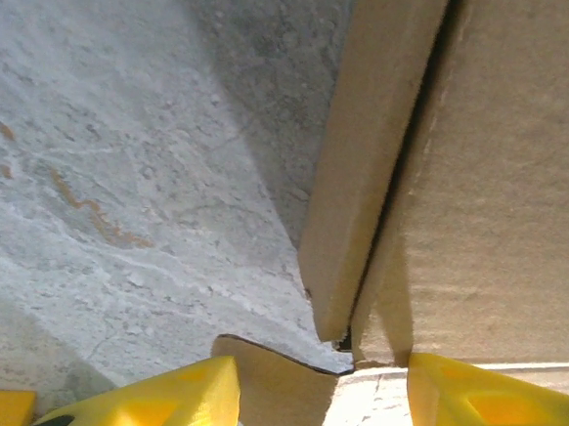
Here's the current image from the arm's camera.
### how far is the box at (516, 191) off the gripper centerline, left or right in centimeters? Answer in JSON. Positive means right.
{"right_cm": 3.7}

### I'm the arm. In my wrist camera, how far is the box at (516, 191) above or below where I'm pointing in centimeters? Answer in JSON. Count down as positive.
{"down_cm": -4.7}

